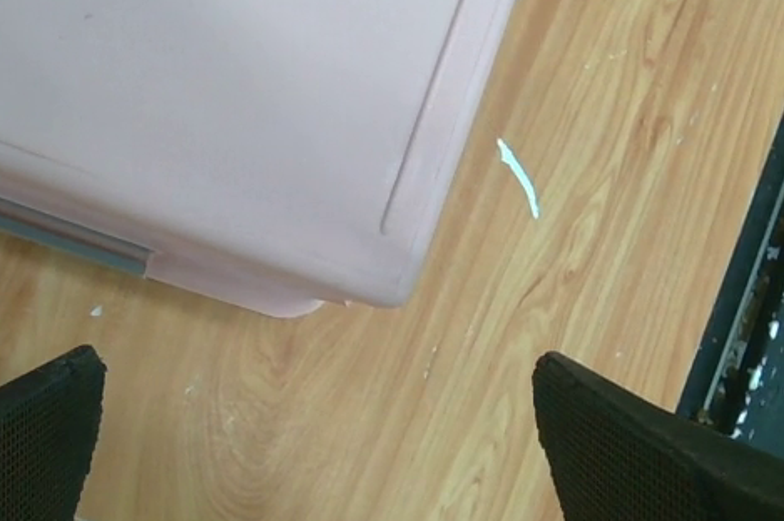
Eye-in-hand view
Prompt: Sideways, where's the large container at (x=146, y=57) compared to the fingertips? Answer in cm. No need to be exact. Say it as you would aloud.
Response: left by four centimetres

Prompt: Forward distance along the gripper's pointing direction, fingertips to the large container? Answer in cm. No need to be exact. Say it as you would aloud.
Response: five centimetres

